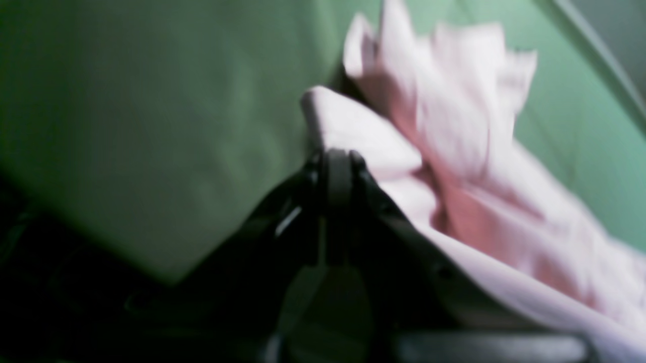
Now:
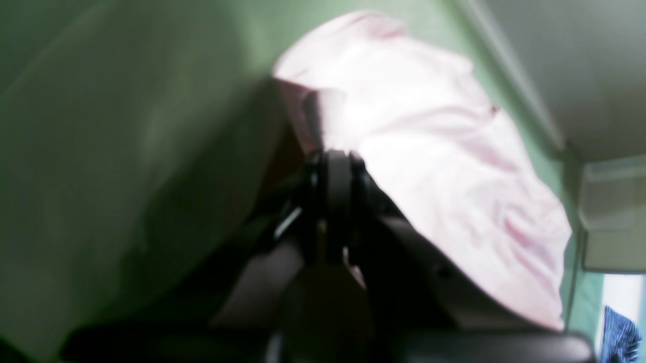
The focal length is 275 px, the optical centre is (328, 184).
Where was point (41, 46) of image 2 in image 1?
[173, 15]
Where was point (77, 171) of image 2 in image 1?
[192, 102]
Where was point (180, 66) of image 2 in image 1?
[270, 31]
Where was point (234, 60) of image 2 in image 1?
[313, 27]
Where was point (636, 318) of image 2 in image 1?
out of view
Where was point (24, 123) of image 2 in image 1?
[159, 65]
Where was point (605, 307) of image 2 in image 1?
out of view
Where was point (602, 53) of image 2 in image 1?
out of view
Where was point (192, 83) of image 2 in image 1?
[278, 43]
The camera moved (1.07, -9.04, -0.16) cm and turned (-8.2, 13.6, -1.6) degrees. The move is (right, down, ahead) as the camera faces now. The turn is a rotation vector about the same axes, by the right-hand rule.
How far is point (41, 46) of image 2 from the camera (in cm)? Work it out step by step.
In image 1: (173, 15)
Lens distortion: too large to triangulate
Depth ~ 17.9 cm
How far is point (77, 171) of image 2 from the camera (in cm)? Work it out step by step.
In image 1: (192, 102)
Lens distortion: small
With the camera's turn undone = (192, 102) rotated by (8.2, -13.6, 1.6) degrees = (89, 32)
Parallax in y = 32 - 171 = -139 px
Pixels from centre = 32 - 184 = -152 px
Depth = (focal length * move down - pixels from centre * move ahead) / parallax = (275 * (-9.04) - (-152) * (-0.16)) / (-139) = (-2486 - 24.32) / (-139) = -2510.32 / (-139) = 18.1 cm
